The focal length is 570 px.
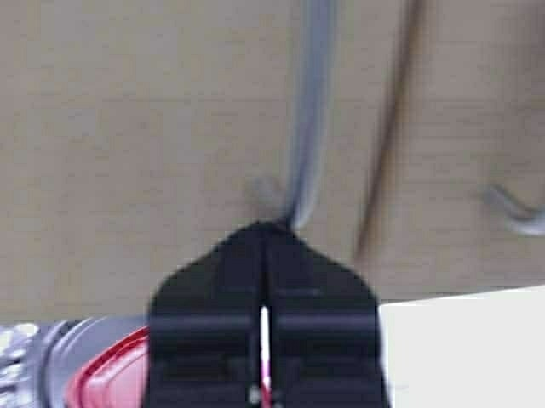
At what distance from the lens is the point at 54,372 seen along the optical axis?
18.31 inches

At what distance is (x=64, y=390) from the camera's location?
45.4cm

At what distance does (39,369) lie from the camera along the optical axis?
465 mm

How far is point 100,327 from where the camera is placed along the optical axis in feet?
1.63
